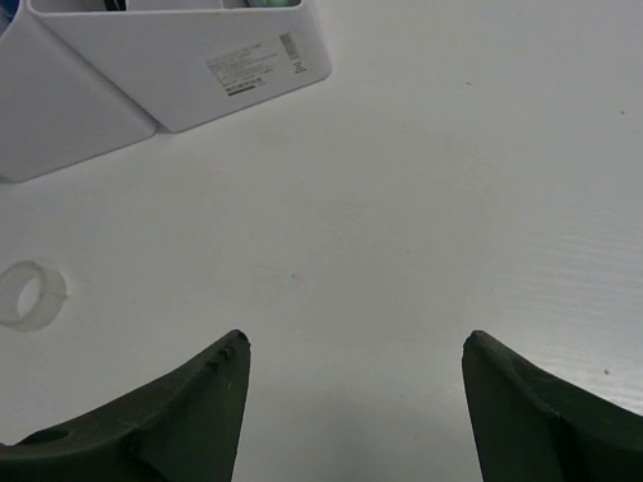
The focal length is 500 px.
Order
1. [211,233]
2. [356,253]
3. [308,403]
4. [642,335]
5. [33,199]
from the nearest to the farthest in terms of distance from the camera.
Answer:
1. [642,335]
2. [308,403]
3. [356,253]
4. [211,233]
5. [33,199]

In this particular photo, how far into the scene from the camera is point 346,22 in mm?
406

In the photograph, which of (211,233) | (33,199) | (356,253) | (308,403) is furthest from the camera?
(33,199)

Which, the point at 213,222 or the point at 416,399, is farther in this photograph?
the point at 213,222

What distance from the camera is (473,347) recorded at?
13.1cm

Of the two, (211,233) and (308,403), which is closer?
(308,403)

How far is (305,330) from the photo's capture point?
0.328 meters

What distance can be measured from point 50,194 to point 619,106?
0.439 m

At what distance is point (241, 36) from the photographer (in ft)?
1.112

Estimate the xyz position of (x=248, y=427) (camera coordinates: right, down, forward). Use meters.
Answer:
(-0.046, 0.119, 0.318)

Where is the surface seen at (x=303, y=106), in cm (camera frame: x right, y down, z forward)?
(-1.3, -10.2, 39.0)

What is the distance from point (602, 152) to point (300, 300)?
0.716ft

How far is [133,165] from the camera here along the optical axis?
42.0 cm

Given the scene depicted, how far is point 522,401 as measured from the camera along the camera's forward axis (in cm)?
9.0

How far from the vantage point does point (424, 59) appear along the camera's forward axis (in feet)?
1.222

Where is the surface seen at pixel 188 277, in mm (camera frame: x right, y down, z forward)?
(-95, 26, 369)

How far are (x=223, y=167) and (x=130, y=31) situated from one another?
11.1 cm

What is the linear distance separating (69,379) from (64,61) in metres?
0.217

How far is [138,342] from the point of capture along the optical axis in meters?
0.363

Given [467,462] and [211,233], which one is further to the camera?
[211,233]

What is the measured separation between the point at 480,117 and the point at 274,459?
0.862ft

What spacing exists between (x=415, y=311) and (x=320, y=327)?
0.204ft

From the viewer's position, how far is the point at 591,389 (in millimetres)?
265
